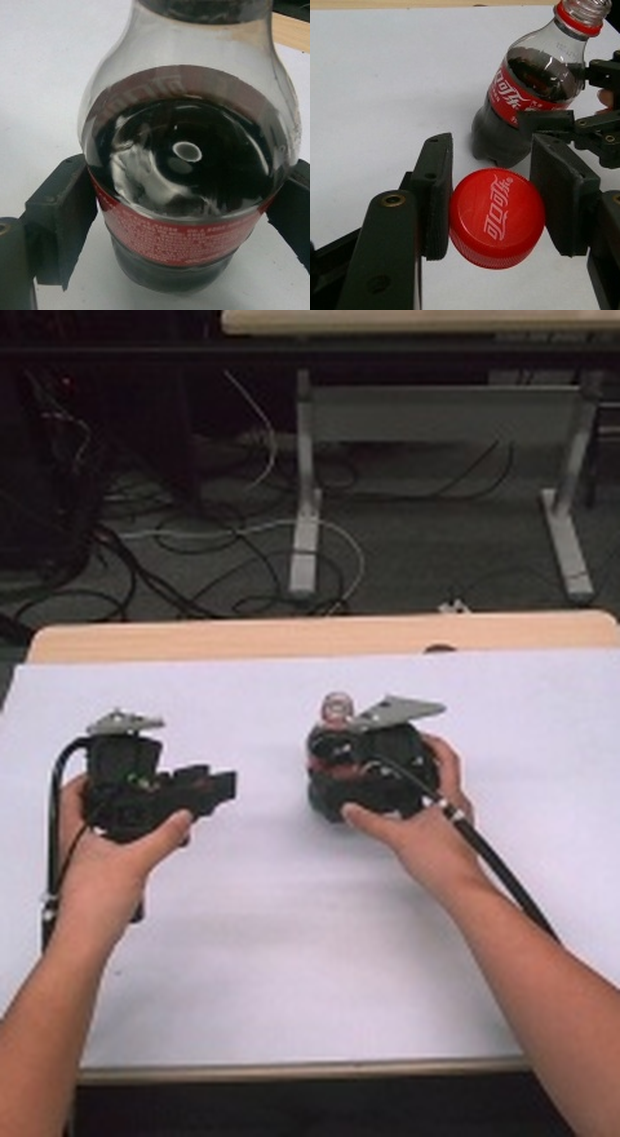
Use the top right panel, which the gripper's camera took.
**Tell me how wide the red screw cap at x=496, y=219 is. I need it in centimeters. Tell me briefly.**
Roughly 3.0 cm.

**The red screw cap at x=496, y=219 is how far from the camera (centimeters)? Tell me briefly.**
It's about 8.4 cm away.

